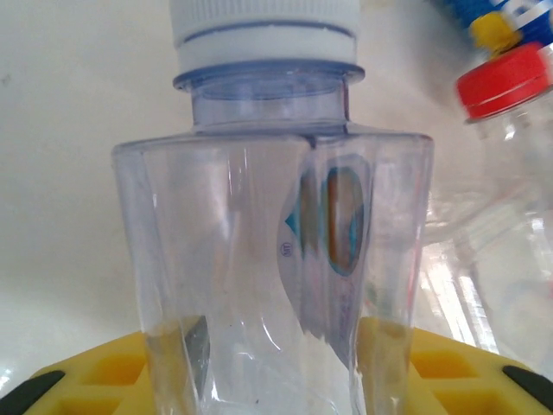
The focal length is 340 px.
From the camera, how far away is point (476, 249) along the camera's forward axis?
166mm

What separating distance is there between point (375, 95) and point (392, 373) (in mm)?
119

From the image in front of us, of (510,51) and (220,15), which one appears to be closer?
(220,15)

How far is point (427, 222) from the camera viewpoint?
0.512ft

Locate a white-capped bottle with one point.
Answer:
[259,216]

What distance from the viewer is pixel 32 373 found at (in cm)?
11.0

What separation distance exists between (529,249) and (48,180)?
22.0 centimetres

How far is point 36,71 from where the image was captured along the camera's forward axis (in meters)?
0.11

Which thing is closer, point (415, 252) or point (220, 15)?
point (220, 15)

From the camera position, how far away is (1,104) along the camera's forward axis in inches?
4.29

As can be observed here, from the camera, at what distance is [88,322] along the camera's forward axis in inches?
4.50

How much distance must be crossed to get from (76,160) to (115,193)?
0.02 m

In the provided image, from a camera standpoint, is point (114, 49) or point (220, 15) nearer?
point (220, 15)

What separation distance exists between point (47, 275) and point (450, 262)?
0.545 feet

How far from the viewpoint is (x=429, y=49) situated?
0.16m

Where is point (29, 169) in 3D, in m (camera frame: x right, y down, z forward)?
(-0.081, -0.012, 0.111)

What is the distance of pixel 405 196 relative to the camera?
151 mm

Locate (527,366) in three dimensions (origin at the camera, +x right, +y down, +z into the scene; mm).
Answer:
(129, 82, 174)
